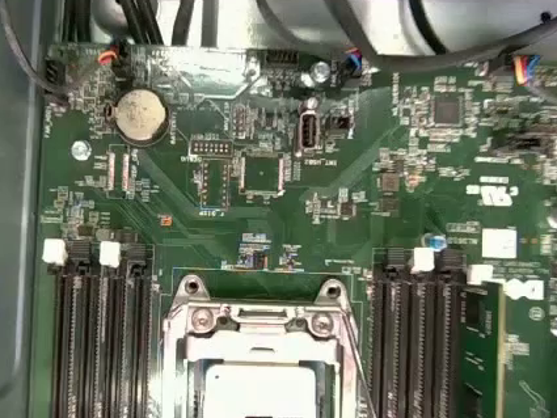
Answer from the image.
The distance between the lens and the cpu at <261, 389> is 0.195 m.
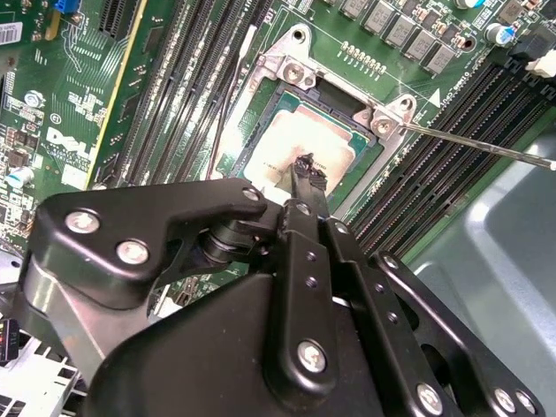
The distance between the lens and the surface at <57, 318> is 0.064 m.
